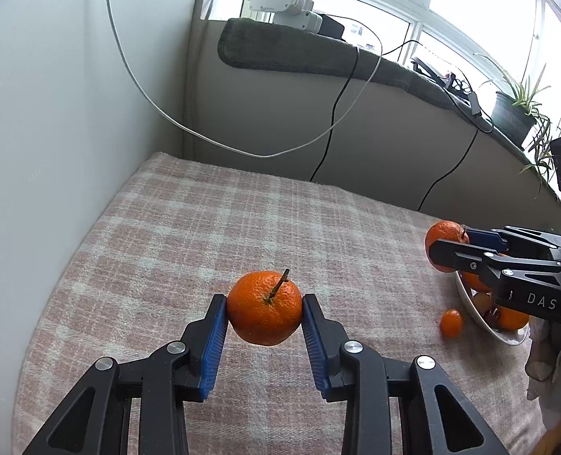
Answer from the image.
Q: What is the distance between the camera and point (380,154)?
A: Approximately 16.2 in.
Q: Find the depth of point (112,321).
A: I'd estimate 5.3 in.
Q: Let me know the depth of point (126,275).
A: It's about 6.5 in away.
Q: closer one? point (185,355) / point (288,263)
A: Point (185,355) is in front.
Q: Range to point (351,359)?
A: It's roughly 2.8 in from the lens.
